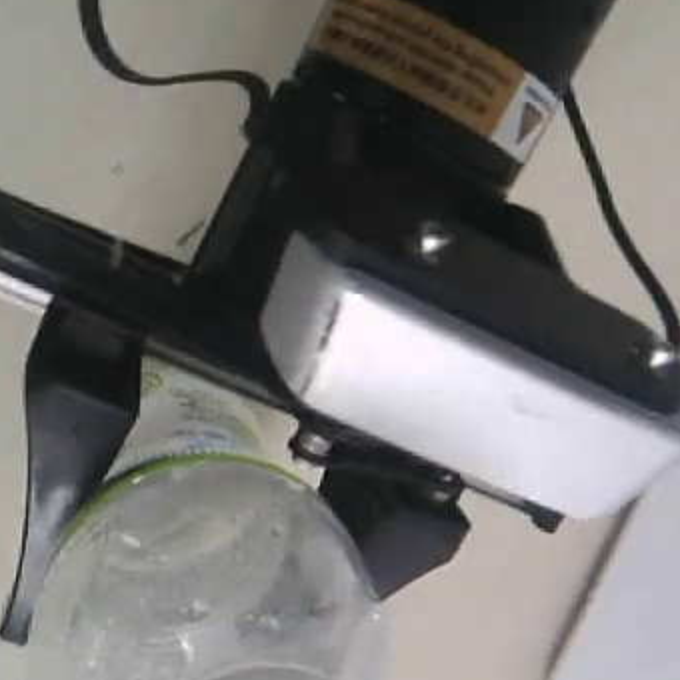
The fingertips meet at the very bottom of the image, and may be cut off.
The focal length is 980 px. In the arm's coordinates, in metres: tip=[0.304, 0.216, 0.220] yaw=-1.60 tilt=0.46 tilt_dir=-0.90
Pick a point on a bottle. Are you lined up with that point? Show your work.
Bottle: pixel (207, 651)
Where the gripper would land: (249, 555)
Offset right in the image ≈ -0.010 m
Offset up in the image ≈ -0.012 m
Image right, in the arm's axes = (cos(yaw), sin(yaw)) = (cos(-1.60), sin(-1.60)) = (-0.029, -1.000)
Image up, in the arm's axes = (-sin(yaw), cos(yaw)) = (1.000, -0.029)
Move = offset right × image right + offset up × image up = -0.010 × (-0.029, -1.000) + (-0.012) × (1.000, -0.029) = (-0.012, 0.010) m
Target = tip + move = (0.304, 0.216) + (-0.012, 0.010) = (0.292, 0.226) m
Distance to move = √((-0.012)² + 0.010²) = 0.016 m
Lined up (within 0.02 m)? 0.016 < 0.02, so yes
